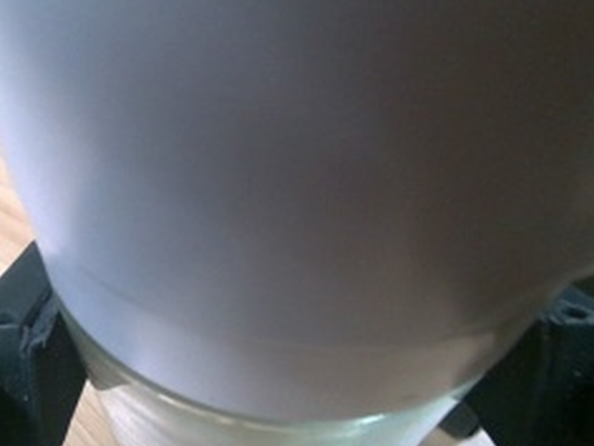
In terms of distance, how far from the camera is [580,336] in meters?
0.077

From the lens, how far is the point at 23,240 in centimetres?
22.6

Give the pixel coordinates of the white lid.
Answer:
(333, 144)

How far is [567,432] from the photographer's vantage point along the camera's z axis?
8.2cm

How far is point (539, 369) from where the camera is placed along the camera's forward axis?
0.079m

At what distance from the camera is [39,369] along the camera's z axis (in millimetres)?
69

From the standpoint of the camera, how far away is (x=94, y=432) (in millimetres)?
179

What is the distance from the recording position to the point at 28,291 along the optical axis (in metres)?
0.075

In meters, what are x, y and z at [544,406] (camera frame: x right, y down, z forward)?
(0.033, 0.025, 0.080)

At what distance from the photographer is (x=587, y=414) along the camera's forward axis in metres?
0.079
